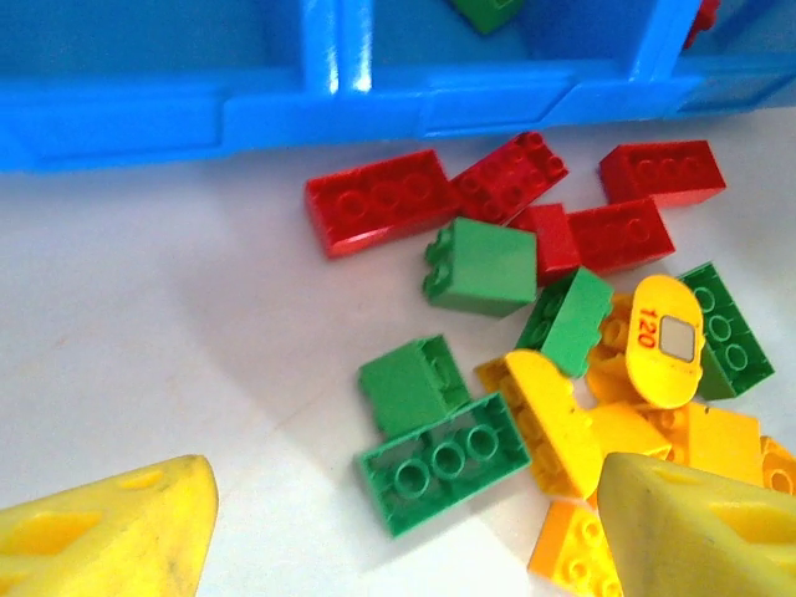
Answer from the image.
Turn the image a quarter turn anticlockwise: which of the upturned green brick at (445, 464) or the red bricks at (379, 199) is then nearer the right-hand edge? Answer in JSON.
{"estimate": "the upturned green brick"}

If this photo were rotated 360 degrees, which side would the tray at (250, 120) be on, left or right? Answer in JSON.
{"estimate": "left"}

